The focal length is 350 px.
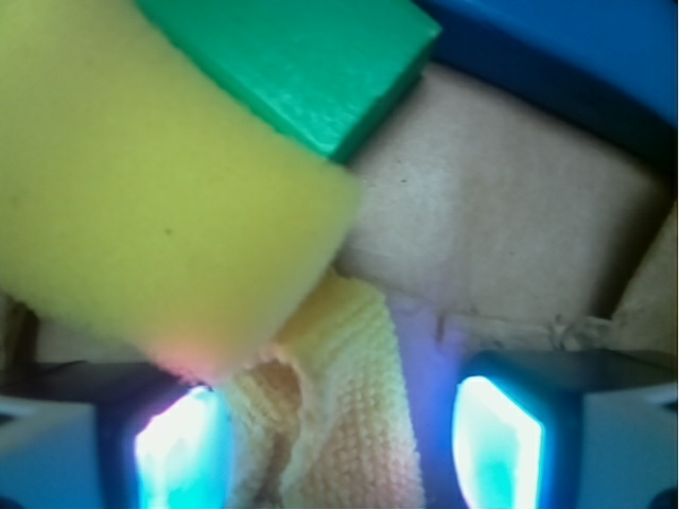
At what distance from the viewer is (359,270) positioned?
6.4cm

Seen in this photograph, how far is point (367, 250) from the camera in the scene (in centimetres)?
6.3

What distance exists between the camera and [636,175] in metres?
0.060

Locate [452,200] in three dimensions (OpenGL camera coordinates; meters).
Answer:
(0.023, 0.011, -0.063)

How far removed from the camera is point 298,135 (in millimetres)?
51

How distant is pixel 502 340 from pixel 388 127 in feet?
0.144

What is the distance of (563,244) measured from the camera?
0.061m

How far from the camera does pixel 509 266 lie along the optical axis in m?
0.061

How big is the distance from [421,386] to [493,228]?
0.103 ft

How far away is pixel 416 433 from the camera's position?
63mm

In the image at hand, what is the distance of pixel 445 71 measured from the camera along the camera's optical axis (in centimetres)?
6.3

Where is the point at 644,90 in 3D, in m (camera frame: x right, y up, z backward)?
(0.049, 0.026, -0.047)

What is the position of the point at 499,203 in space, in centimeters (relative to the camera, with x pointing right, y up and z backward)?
(3.2, 1.0, -6.2)

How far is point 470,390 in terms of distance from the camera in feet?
0.219

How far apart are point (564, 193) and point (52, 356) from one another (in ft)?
0.339

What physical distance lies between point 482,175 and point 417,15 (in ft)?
0.094

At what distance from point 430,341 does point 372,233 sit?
0.022 m
